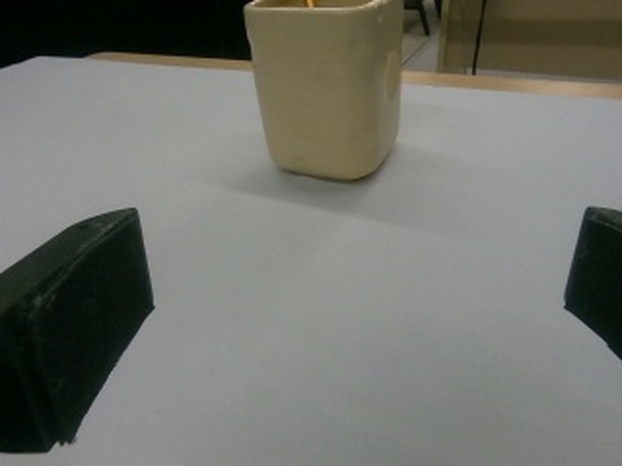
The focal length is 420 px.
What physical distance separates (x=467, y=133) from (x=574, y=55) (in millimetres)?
1300

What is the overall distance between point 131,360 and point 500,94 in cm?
38.3

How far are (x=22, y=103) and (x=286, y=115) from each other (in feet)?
1.256

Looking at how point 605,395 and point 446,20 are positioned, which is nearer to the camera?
point 605,395

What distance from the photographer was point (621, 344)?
7.7 centimetres

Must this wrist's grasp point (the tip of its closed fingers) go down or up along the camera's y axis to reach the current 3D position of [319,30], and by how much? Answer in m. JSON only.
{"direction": "up", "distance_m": 0.119}

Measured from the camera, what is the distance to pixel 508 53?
4.547ft

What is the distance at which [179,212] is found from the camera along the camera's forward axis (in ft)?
0.936

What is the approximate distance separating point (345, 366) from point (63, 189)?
265 millimetres

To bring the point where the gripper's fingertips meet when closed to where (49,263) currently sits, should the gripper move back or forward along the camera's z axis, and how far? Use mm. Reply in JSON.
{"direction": "back", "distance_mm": 45}

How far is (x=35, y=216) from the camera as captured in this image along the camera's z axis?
0.298 m

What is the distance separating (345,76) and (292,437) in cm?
19.0

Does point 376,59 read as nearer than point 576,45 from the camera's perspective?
Yes

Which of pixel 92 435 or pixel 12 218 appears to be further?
pixel 12 218

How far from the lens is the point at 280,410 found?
6.57 inches

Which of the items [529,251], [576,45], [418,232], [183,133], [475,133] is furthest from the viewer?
[576,45]

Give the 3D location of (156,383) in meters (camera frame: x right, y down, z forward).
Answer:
(-0.066, 0.064, 0.183)

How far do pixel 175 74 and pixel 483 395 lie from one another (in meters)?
0.508

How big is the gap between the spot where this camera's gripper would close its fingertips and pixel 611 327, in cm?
5.7

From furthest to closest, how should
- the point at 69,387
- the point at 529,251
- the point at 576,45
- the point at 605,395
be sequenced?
1. the point at 576,45
2. the point at 529,251
3. the point at 605,395
4. the point at 69,387

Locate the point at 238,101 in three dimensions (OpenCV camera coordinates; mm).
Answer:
(-74, -135, 437)

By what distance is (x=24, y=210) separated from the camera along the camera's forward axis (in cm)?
30.5

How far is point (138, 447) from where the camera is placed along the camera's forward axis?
0.161 metres

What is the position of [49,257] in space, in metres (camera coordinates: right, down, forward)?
(-0.041, 0.004, 0.068)

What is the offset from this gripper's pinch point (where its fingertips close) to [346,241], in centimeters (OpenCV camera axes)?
(0.8, -0.1, 13.2)

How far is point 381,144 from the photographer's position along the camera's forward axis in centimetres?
28.7

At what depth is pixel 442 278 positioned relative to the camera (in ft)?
0.700
